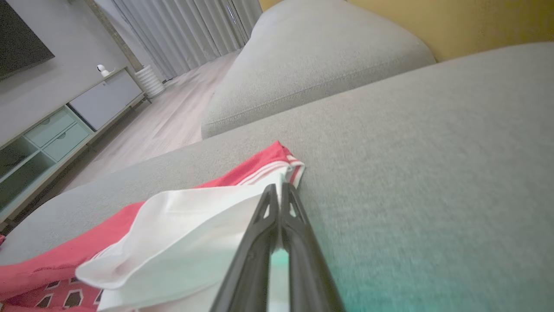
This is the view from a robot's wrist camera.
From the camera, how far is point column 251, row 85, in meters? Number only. 0.511
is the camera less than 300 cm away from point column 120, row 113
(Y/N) Y
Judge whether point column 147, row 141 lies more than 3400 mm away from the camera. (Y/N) N
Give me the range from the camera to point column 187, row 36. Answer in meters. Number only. 3.150
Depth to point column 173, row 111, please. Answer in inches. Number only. 80.0
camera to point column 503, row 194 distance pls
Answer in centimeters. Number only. 11.9
